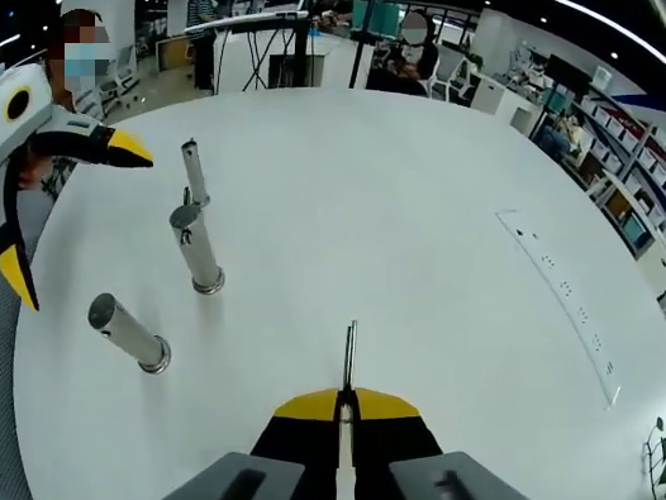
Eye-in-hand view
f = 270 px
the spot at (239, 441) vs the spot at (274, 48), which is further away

spot at (274, 48)

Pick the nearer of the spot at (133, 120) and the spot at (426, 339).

spot at (426, 339)

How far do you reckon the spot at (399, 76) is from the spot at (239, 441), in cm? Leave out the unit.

238.0

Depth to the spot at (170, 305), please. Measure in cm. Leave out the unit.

16.5

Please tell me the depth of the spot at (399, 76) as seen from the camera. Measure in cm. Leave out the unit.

182.6

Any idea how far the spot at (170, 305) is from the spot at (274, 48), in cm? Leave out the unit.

204.6

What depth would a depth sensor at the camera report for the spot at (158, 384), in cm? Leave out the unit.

12.8

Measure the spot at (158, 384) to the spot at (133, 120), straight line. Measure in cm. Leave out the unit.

49.8

